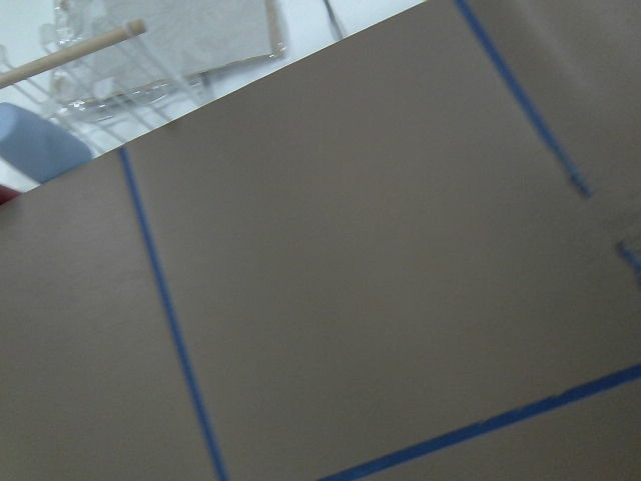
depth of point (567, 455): 328 mm
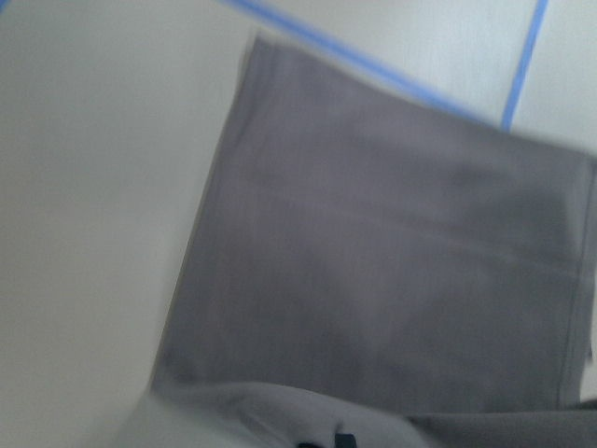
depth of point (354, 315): 341 mm
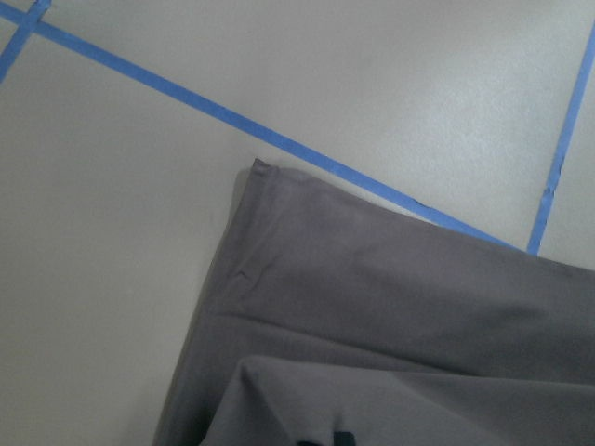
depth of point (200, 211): 291 mm
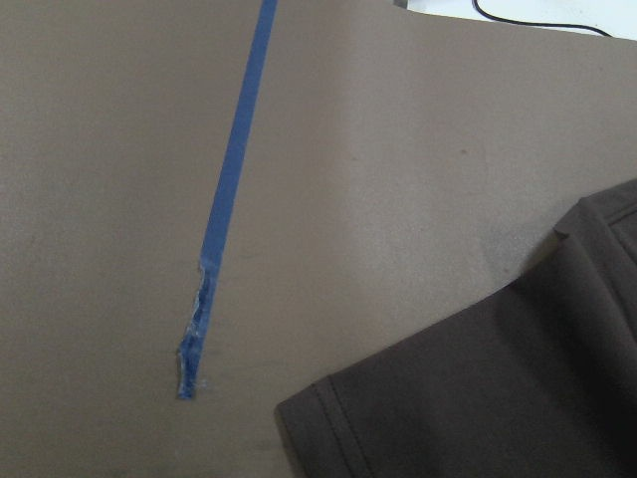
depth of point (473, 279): 216 mm
